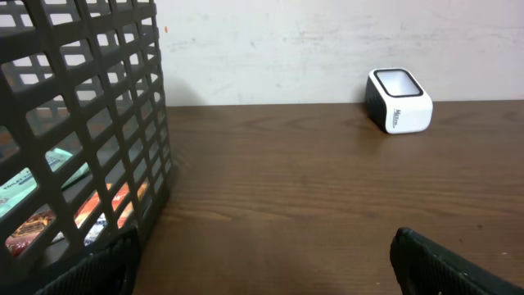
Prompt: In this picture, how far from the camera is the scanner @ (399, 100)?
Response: The distance between the lens and the scanner @ (399, 100) is 18.2 inches.

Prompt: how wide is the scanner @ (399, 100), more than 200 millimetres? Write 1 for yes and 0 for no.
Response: 0

